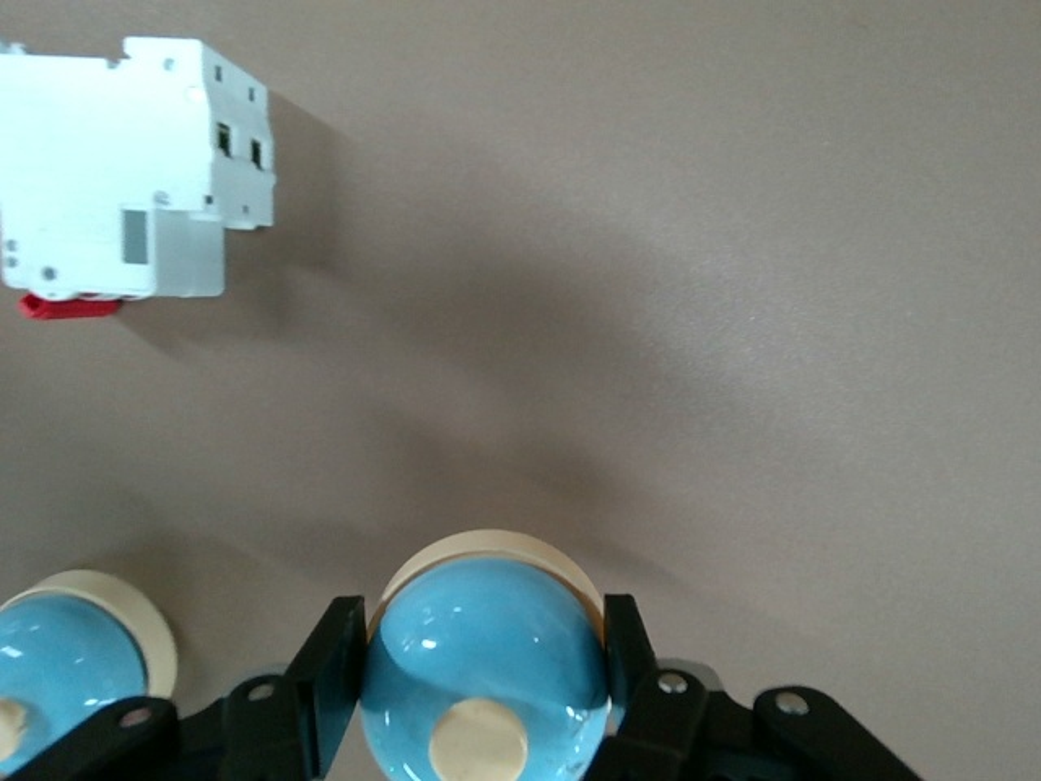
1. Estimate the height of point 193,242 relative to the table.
About 1.6 cm
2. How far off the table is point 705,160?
About 0.0 cm
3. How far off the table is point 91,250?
About 3.4 cm
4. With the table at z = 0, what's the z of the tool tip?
About 4.4 cm
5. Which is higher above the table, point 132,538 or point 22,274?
Point 22,274
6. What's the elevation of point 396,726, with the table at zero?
About 7.9 cm
